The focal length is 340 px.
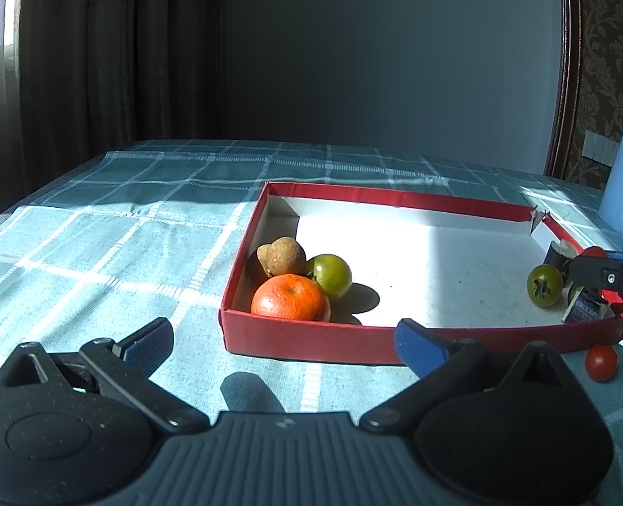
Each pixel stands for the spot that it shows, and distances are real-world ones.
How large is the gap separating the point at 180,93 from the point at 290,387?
1.142 m

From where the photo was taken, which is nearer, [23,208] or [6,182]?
[23,208]

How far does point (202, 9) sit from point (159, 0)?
0.313 meters

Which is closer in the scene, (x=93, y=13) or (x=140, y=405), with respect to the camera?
(x=140, y=405)

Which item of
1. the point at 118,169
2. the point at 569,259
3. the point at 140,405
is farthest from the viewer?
the point at 118,169

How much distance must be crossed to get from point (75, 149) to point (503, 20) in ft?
4.464

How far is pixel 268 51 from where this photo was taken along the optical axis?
1.088m

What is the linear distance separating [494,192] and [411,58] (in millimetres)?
750

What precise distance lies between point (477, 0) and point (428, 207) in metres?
1.011

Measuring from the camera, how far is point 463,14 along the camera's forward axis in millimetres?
830

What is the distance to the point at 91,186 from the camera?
0.386 m

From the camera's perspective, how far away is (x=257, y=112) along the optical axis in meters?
1.214

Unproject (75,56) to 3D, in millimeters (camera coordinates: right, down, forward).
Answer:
(-571, -482, 571)

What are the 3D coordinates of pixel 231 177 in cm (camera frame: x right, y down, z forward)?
(-10.4, -9.9, 42.6)

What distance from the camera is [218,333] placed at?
7.69 inches

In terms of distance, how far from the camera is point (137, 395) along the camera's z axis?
66 millimetres

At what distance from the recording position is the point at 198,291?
8.93 inches

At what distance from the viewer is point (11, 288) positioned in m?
0.193

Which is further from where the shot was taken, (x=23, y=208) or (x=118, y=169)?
(x=118, y=169)

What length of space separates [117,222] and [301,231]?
0.187 metres

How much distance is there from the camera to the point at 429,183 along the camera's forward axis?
0.473 metres

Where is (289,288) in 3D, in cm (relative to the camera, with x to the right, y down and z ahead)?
(-1.2, 2.0, 18.4)

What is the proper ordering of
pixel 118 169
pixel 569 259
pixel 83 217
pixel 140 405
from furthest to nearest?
pixel 118 169, pixel 83 217, pixel 569 259, pixel 140 405
